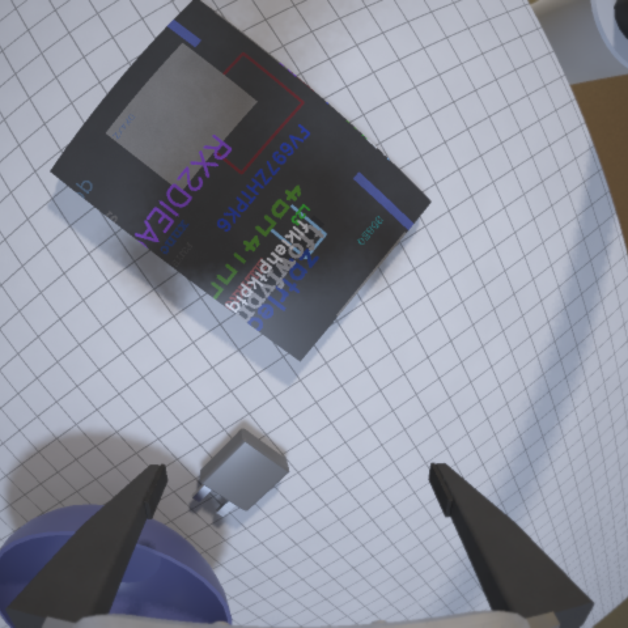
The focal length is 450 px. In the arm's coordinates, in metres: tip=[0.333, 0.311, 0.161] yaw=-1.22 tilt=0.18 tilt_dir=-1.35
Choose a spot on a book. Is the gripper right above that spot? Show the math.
Book: pixel (242, 179)
Spot straight below the gripper: (265, 368)
Gap right in the picture ≈ -0.012 m
Gap up in the picture ≈ 0.117 m
Picture right, in the arm's axes = (cos(yaw), sin(yaw)) = (cos(-1.22), sin(-1.22)) = (0.344, -0.939)
Picture up, in the arm's axes = (-sin(yaw), cos(yaw)) = (0.939, 0.344)
Move = gap right * picture right + gap up * picture up = -0.012 * (0.344, -0.939) + 0.117 * (0.939, 0.344) = (0.106, 0.052) m
New position = tip + move = (0.333, 0.311) + (0.106, 0.052) = (0.439, 0.363) m
Distance to move = sqrt(0.106^2 + 0.052^2) = 0.118 m
Lined up (within 0.02 m)? 0.118 >= 0.02, so no
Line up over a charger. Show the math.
Charger: pixel (241, 472)
Spot straight below the gripper: (265, 368)
Gap right in the picture ≈ -0.020 m
Gap up in the picture ≈ -0.067 m
Picture right, in the arm's axes = (cos(yaw), sin(yaw)) = (cos(-1.22), sin(-1.22)) = (0.344, -0.939)
Picture up, in the arm's axes = (-sin(yaw), cos(yaw)) = (0.939, 0.344)
Move = gap right * picture right + gap up * picture up = -0.020 * (0.344, -0.939) + (-0.067) * (0.939, 0.344) = (-0.070, -0.004) m
New position = tip + move = (0.333, 0.311) + (-0.070, -0.004) = (0.263, 0.307) m
Distance to move = sqrt((-0.070)^2 + (-0.004)^2) = 0.070 m
Lined up before moving (within 0.02 m)? 0.070 >= 0.02, so no
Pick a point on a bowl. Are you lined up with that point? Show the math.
Bowl: pixel (140, 582)
Spot straight below the gripper: (265, 368)
Gap right in the picture ≈ -0.114 m
Gap up in the picture ≈ -0.185 m
Picture right, in the arm's axes = (cos(yaw), sin(yaw)) = (cos(-1.22), sin(-1.22)) = (0.344, -0.939)
Picture up, in the arm's axes = (-sin(yaw), cos(yaw)) = (0.939, 0.344)
Move = gap right * picture right + gap up * picture up = -0.114 * (0.344, -0.939) + (-0.185) * (0.939, 0.344) = (-0.213, 0.043) m
New position = tip + move = (0.333, 0.311) + (-0.213, 0.043) = (0.120, 0.354) m
Distance to move = sqrt((-0.213)^2 + 0.043^2) = 0.217 m
Lined up (within 0.02 m)? 0.217 >= 0.02, so no
